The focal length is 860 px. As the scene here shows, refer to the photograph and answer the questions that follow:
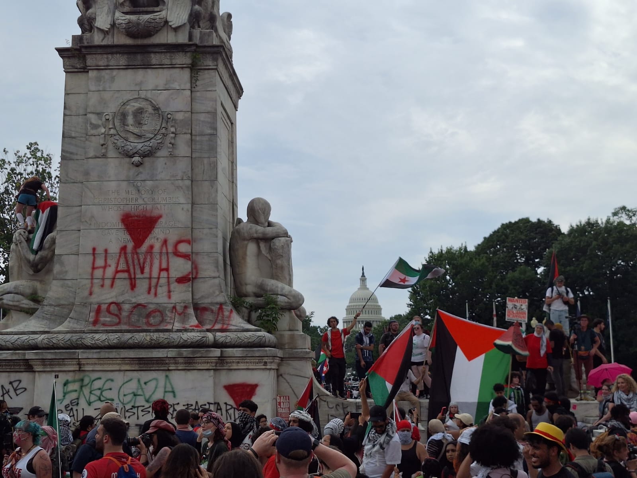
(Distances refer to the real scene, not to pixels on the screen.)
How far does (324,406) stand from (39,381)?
5.60 m

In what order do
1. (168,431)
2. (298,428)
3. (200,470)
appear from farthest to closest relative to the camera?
1. (168,431)
2. (200,470)
3. (298,428)

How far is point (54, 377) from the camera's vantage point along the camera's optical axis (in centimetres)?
1572

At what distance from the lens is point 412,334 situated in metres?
11.9

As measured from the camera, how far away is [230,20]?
20.3m

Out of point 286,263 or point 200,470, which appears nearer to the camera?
point 200,470

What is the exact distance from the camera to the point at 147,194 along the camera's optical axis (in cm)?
1767

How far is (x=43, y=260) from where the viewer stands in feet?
59.6

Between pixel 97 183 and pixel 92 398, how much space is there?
4.42 meters

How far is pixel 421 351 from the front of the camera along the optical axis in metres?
18.8

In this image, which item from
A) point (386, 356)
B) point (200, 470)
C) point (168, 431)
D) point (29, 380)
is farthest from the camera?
point (29, 380)

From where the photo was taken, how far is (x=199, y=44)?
18.2 metres

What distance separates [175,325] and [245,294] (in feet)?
6.43

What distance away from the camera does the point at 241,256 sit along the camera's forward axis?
1858 centimetres

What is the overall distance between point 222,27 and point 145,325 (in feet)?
23.6

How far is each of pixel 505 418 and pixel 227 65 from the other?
13.2 metres

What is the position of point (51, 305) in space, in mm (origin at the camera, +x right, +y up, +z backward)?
(-5408, -1351, -17516)

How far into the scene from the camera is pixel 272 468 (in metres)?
6.70

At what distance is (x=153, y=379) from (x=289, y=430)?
1121 cm

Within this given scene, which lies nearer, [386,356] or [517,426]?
[517,426]

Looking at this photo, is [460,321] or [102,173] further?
[102,173]

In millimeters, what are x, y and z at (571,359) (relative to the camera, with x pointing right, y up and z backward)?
(5926, -2825, -20281)

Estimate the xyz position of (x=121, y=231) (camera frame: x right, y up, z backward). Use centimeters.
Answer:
(-401, 16, -1756)
